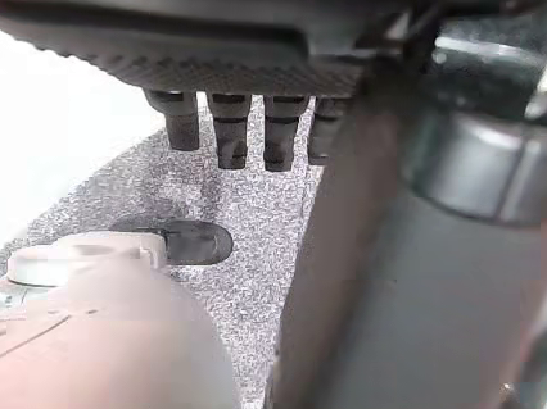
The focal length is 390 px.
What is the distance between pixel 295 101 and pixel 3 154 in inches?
21.54

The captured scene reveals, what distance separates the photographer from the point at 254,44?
0.060 metres

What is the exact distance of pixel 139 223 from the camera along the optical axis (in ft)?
1.979

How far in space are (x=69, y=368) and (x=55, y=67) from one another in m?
0.547

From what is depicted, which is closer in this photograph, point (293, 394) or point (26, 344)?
point (293, 394)

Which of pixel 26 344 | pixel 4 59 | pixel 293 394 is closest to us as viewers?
pixel 293 394

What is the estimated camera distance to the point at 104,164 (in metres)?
0.577

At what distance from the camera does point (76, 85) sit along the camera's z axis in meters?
0.552

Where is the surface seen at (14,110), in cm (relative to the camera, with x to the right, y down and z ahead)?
(-36.8, -13.3, 53.1)

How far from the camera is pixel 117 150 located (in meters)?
0.581

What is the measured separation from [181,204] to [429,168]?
593 mm

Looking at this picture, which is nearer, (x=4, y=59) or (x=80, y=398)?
(x=80, y=398)

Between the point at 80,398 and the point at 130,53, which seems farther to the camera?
the point at 80,398

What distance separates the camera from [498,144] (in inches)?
1.95

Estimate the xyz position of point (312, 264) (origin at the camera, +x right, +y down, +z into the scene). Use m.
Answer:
(0.007, 0.012, 0.076)

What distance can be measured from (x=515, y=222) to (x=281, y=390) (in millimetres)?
57

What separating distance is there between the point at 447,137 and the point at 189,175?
59.1cm

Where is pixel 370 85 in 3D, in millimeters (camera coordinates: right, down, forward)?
(15, -19, 63)

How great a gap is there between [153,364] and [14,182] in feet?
1.737

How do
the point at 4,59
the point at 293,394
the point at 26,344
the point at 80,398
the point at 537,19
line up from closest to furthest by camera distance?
the point at 537,19
the point at 293,394
the point at 80,398
the point at 26,344
the point at 4,59

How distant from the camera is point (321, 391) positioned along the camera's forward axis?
0.228 ft

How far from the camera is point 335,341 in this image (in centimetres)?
6.5

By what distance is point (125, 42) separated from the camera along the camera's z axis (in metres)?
0.060
